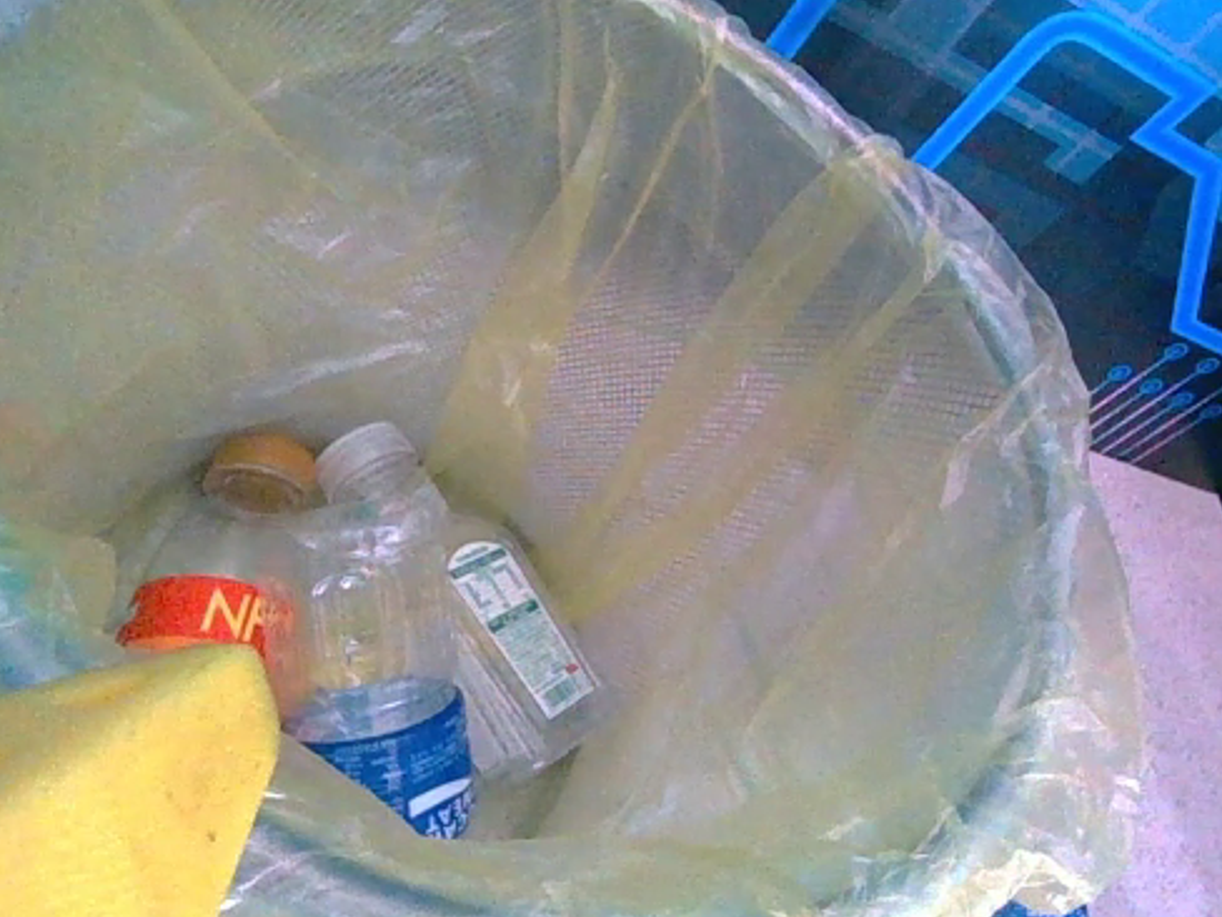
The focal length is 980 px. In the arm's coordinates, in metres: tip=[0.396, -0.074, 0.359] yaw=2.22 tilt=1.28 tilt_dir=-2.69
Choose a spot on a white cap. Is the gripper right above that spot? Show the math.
White cap: at (376, 444)
Going straight down, the gripper lands at: (485, 863)
Error right in the picture ≈ -0.003 m
Error up in the picture ≈ 0.209 m
Picture right, in the arm's axes = (cos(yaw), sin(yaw)) = (cos(2.22), sin(2.22)) = (-0.605, 0.797)
Picture up, in the arm's axes = (-sin(yaw), cos(yaw)) = (-0.797, -0.605)
Move = error right × picture right + error up × picture up = -0.003 × (-0.605, 0.797) + 0.209 × (-0.797, -0.605) = (-0.165, -0.129) m
New position = tip + move = (0.396, -0.074) + (-0.165, -0.129) = (0.231, -0.203) m
Length of the move = √((-0.165)² + (-0.129)²) = 0.209 m
Lined up (within 0.02 m)? 0.209 ≥ 0.02, so no
